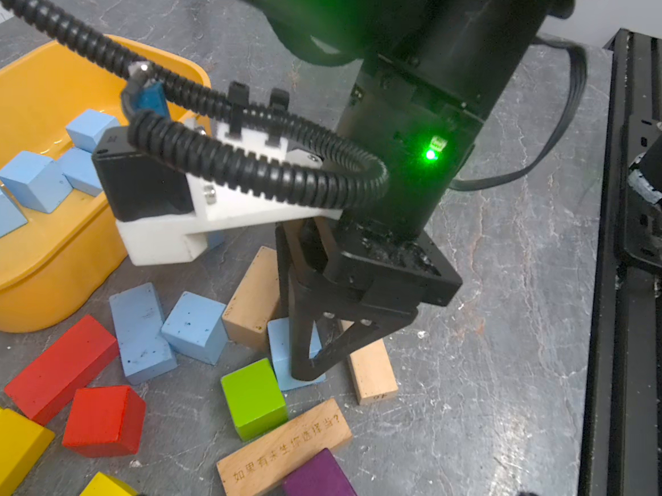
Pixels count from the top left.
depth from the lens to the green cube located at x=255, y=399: 8 inches.
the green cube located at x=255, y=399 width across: 1 inch.
